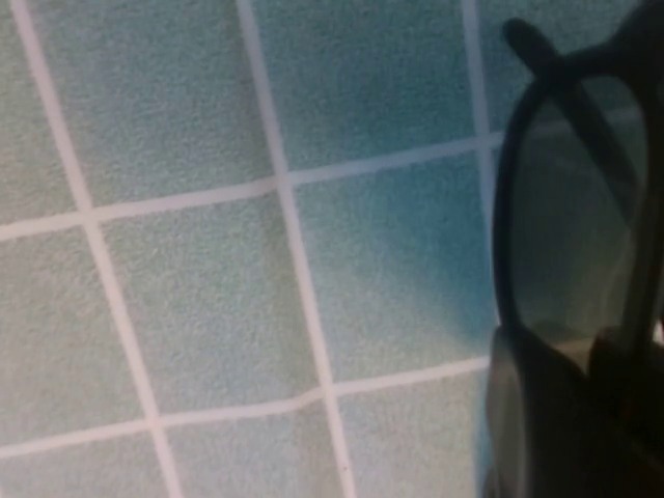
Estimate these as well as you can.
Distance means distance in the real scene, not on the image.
Prompt: Measure the straight-line distance from the spot at pixel column 286, row 302 to the spot at pixel column 361, row 194.
Response: It comes to 3.1 cm.

Prompt: I want to know how far the spot at pixel column 280, row 304 is from the camera.
Response: Roughly 14.8 cm.

Prompt: the depth at the spot at pixel column 411, row 225?
Response: 14.4 cm or so.

Prompt: the depth at the spot at pixel column 313, row 298?
Response: 15.0 cm from the camera.

Prompt: Distance of the spot at pixel column 228, row 463 from camera < 10 cm?
Response: No.

Prompt: Compute the depth of the spot at pixel column 286, row 302 in camera coordinates.
Response: Around 14.8 cm.

